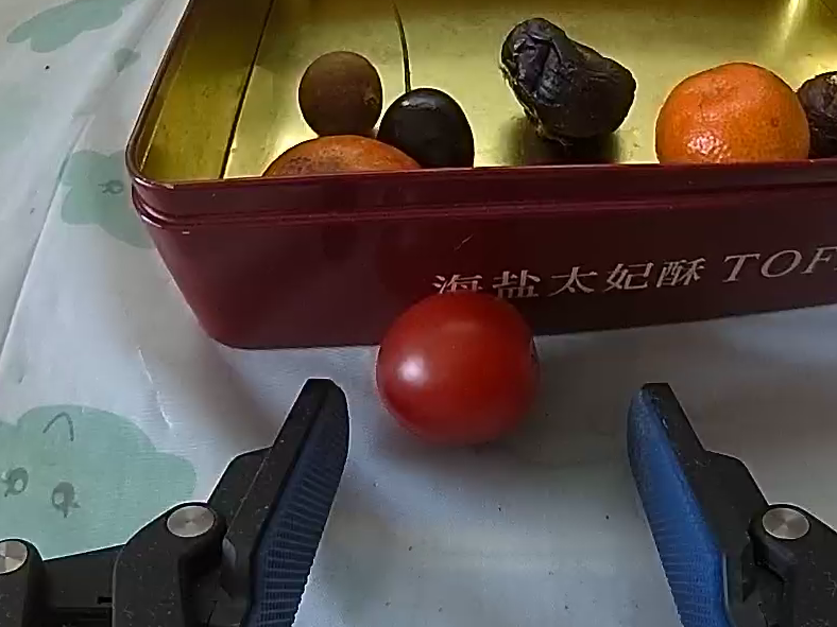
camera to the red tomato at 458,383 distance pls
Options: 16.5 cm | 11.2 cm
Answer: 11.2 cm
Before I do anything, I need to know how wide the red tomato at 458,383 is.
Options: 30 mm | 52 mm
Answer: 30 mm
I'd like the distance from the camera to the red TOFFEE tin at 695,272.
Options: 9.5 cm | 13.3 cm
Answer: 13.3 cm
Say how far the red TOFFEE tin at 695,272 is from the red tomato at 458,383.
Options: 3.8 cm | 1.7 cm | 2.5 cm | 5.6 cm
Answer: 5.6 cm
